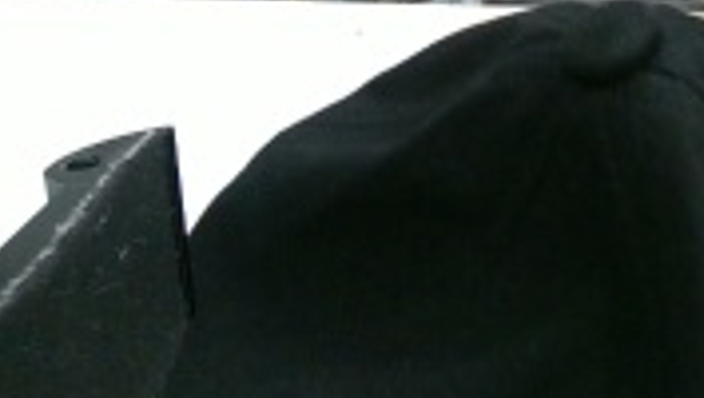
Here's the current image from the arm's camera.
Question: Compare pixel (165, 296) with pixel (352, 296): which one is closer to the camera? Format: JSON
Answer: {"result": "pixel (165, 296)"}

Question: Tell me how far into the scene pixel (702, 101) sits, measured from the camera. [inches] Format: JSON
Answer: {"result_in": 4.9}

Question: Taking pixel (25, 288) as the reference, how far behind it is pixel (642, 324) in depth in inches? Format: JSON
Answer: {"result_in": 2.0}

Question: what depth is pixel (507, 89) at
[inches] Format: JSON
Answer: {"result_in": 5.5}

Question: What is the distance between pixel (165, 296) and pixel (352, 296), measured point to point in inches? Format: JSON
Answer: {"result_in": 2.6}

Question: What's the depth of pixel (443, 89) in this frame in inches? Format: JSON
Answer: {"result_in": 6.2}

